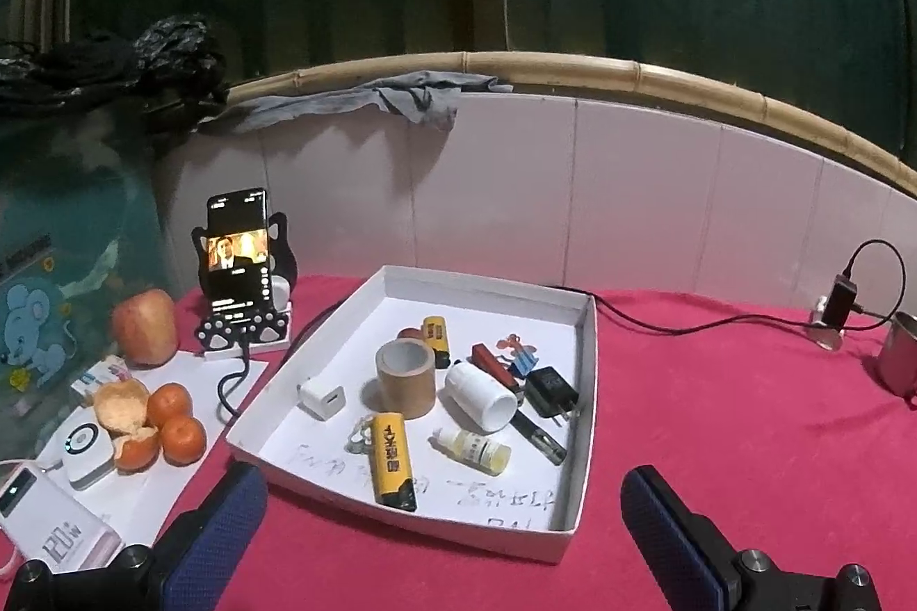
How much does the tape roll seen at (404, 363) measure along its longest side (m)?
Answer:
~0.067 meters
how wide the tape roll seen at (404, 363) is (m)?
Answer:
~0.044 meters
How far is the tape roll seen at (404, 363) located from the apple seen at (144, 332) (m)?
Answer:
~0.287 meters
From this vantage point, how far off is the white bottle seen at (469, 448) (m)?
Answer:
~0.305 meters
